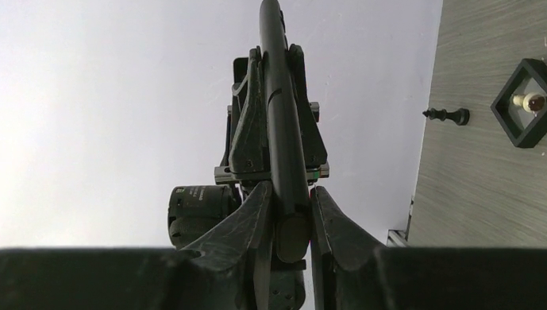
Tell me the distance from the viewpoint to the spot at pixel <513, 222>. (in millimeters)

Maybe 364 mm.

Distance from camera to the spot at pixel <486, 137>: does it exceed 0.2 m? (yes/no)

yes

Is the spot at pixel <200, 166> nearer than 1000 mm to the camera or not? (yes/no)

yes

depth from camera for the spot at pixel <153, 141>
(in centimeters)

Maybe 67.2 cm.

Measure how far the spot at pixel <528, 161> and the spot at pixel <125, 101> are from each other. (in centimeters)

roughly 64.0 cm

